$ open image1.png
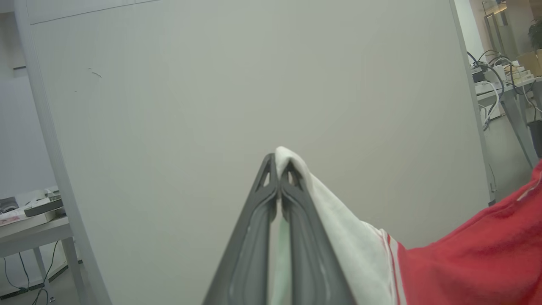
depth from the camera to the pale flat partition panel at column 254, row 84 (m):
0.540
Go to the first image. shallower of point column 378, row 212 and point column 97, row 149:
point column 97, row 149
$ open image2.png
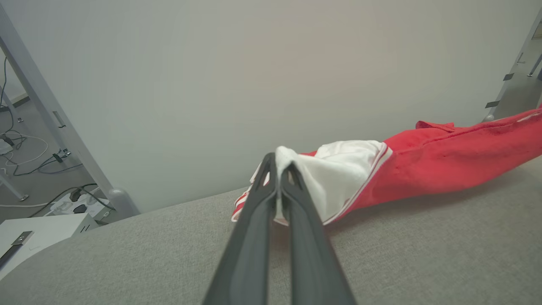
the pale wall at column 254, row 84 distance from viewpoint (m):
0.433
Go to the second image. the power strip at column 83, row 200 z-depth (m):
0.801
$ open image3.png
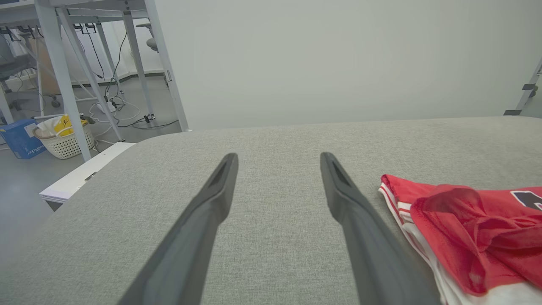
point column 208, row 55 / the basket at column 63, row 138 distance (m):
1.112
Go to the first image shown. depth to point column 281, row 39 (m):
0.553
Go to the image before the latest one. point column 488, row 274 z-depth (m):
0.185
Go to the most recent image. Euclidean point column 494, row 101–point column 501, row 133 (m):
0.416
